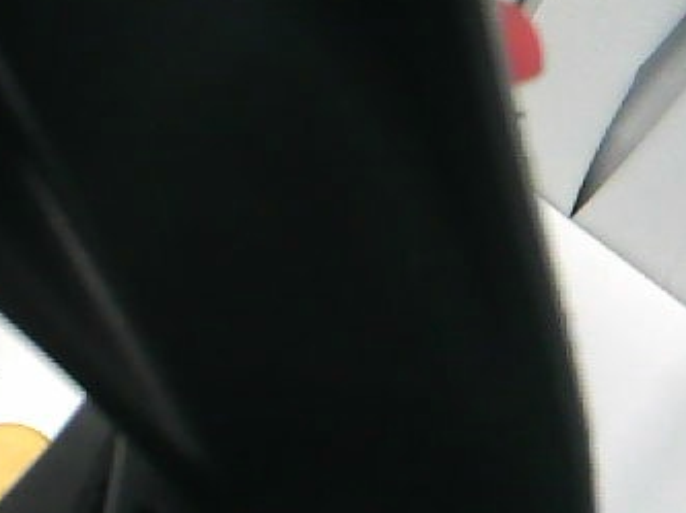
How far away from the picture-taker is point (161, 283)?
0.189 ft

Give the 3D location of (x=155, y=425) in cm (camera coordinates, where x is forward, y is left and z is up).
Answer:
(6.3, 1.2, -1.1)

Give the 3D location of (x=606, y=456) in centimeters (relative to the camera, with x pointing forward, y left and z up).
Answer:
(49.1, -12.2, -9.3)

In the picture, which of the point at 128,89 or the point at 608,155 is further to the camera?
the point at 608,155

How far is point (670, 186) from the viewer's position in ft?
1.75

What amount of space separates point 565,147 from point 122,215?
0.53 metres

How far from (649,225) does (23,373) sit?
0.33m

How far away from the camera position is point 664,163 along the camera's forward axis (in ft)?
1.72

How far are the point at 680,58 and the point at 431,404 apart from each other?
467 mm

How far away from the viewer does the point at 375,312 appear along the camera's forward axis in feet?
0.20

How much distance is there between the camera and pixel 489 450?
2.72 inches

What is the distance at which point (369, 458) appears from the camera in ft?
0.22

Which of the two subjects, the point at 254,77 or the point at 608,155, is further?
the point at 608,155

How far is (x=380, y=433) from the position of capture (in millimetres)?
67

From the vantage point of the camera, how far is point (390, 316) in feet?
0.20

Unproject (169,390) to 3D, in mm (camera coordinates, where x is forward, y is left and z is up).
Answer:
(62, 11, -8)

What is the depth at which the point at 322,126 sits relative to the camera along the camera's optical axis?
54 millimetres

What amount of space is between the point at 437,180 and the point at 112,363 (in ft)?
0.07

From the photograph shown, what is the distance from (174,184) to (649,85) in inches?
19.35

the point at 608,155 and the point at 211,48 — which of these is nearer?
the point at 211,48
